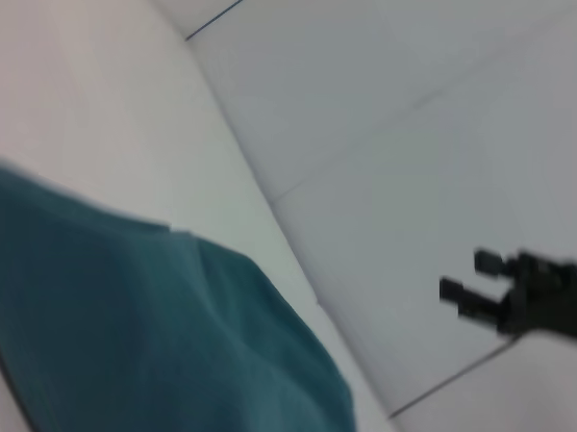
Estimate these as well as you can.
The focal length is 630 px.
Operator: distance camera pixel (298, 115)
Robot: I'd say 40.9 in.
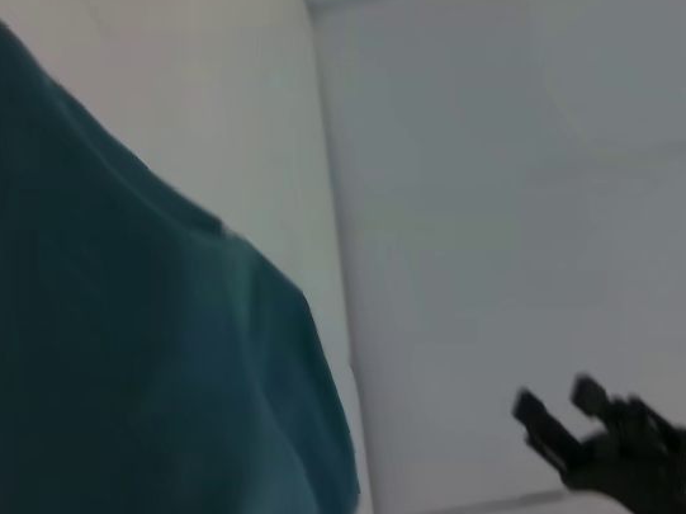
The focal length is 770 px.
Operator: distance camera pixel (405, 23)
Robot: I'd say 44.2 in.
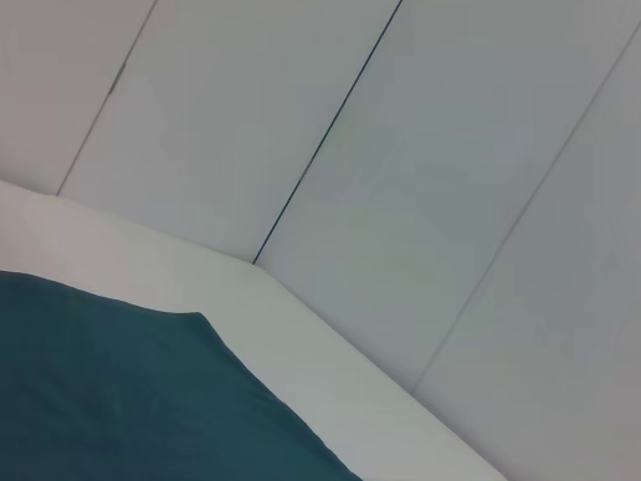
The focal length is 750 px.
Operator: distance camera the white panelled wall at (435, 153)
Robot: I'd say 43.7 in.
